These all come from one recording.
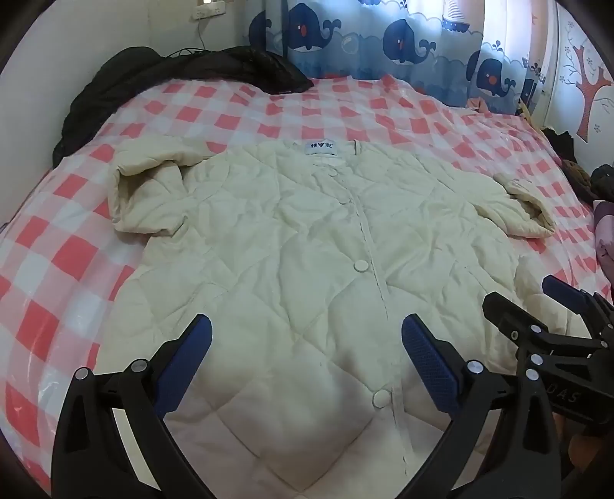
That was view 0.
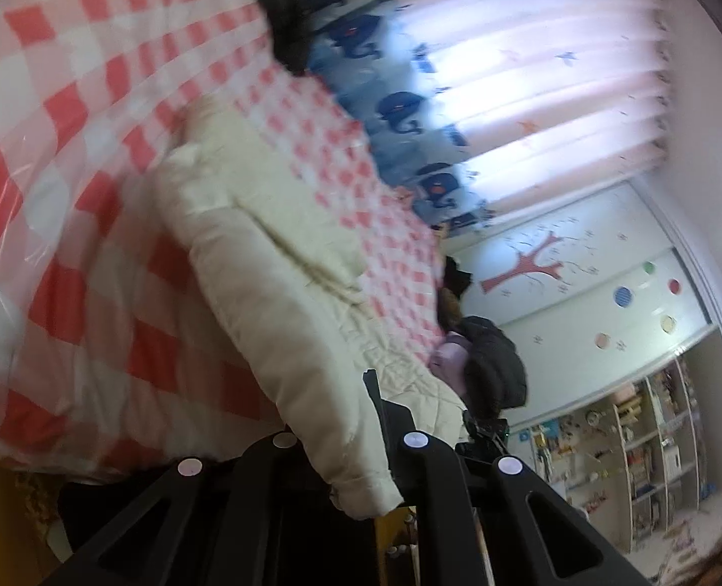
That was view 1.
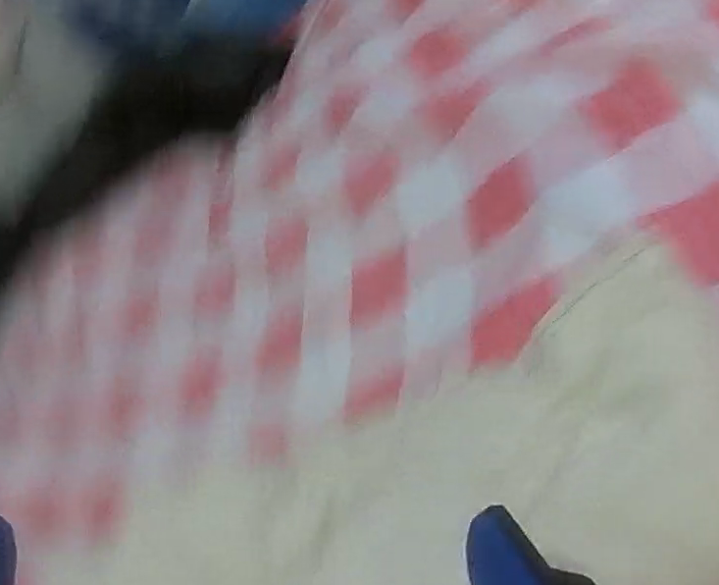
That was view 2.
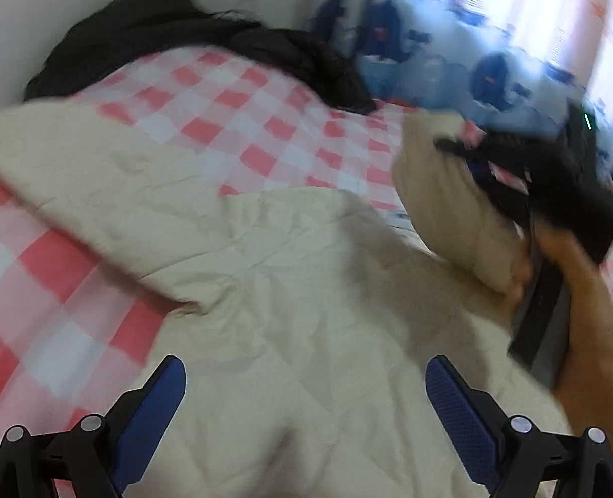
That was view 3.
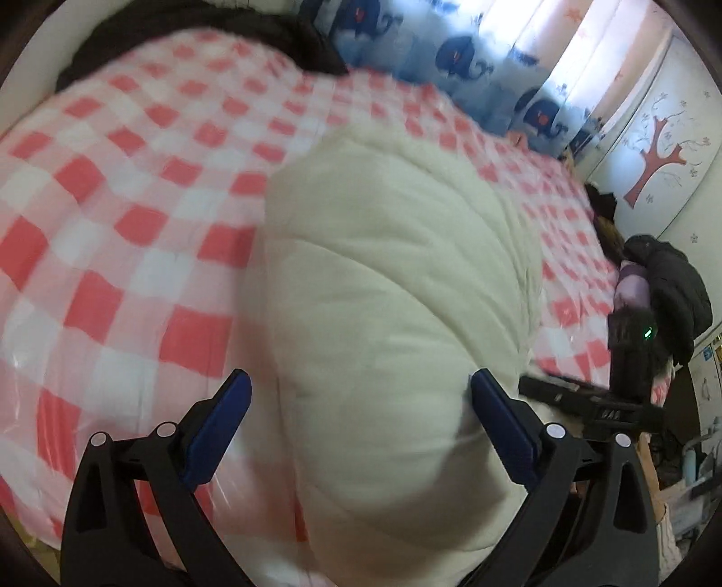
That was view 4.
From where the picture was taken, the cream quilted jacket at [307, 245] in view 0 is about 0.262 m away.
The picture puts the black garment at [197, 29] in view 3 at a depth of 0.520 m.
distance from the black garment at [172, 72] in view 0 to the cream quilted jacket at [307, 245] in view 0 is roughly 0.708 m
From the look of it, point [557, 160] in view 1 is 1.451 m from the camera.
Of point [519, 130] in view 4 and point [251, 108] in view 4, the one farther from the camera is point [519, 130] in view 4.
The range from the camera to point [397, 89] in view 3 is 0.929 m.
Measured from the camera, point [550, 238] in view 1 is 1.944 m away.
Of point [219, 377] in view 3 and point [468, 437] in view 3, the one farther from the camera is point [219, 377] in view 3.
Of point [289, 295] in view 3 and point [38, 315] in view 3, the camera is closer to point [38, 315] in view 3.
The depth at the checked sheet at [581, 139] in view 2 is 0.348 m.
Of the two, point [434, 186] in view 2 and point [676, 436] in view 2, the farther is point [434, 186] in view 2.
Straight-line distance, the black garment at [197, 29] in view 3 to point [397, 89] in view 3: 0.676 m.
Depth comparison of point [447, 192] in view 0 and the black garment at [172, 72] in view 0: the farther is the black garment at [172, 72] in view 0.
